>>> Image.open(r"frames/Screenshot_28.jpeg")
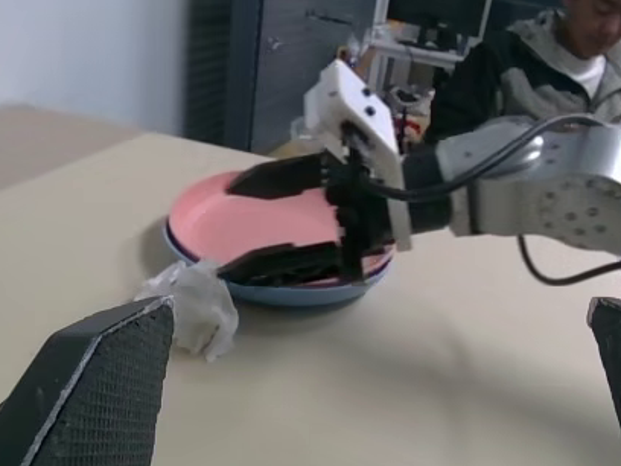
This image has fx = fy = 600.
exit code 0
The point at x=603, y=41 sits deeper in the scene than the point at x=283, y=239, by 62.7 cm.
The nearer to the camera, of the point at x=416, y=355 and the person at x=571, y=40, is the point at x=416, y=355.
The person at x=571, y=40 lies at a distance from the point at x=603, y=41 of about 6.0 cm.
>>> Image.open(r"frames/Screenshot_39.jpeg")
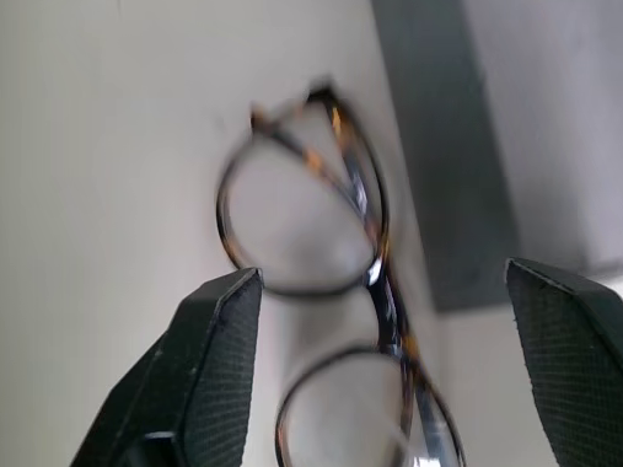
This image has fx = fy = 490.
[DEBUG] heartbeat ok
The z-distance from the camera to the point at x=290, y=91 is 15.2 cm.
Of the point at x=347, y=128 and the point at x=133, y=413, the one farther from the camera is the point at x=347, y=128.
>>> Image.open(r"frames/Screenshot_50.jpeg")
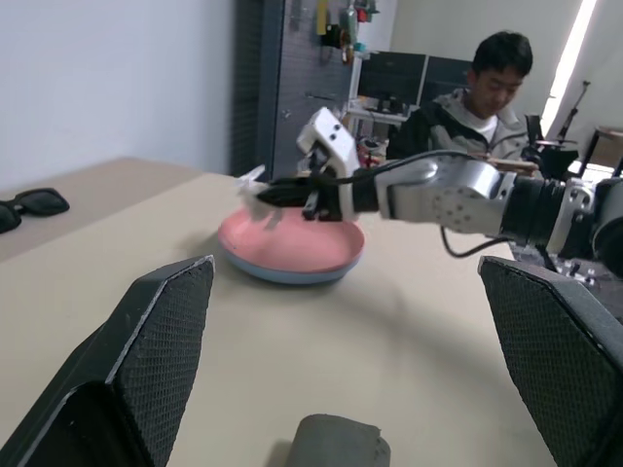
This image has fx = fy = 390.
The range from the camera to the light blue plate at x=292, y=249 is 51.4 cm.
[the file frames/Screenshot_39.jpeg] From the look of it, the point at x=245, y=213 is 14.3 cm from the camera.
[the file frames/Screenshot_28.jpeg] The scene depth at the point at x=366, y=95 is 34.2 cm.
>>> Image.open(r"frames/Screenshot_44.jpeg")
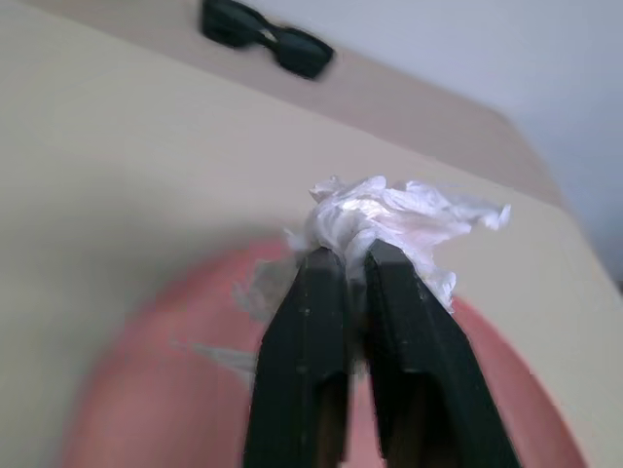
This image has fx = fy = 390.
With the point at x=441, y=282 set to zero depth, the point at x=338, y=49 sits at 38.4 cm.
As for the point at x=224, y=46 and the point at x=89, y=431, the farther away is the point at x=224, y=46.
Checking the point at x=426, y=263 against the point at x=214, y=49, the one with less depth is the point at x=426, y=263.
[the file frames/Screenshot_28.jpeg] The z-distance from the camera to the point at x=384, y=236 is 36.5 cm.
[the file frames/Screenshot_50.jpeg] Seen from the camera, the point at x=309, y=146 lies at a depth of 41.3 cm.
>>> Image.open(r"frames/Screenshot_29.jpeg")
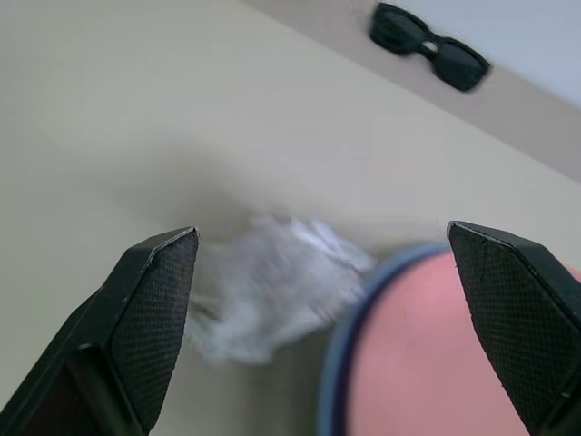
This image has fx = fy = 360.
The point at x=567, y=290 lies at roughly 6.3 cm from the camera.
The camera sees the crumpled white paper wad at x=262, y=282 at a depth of 14.9 cm.
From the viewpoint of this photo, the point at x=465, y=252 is 9.3 cm away.
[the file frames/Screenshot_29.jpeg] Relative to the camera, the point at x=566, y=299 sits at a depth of 6.1 cm.
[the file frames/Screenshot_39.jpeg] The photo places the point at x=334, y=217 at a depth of 14.9 cm.
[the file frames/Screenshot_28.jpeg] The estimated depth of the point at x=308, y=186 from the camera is 39.1 cm.
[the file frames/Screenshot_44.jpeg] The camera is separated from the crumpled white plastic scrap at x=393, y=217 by 11.0 cm.
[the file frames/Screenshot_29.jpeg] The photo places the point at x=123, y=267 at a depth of 7.0 cm.
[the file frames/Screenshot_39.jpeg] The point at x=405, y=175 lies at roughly 15.3 cm from the camera.
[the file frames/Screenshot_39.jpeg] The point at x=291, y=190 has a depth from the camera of 14.7 cm.
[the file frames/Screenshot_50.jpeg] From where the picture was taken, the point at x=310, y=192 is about 41.6 cm away.
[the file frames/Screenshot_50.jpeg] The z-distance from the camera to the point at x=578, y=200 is 31.3 cm.
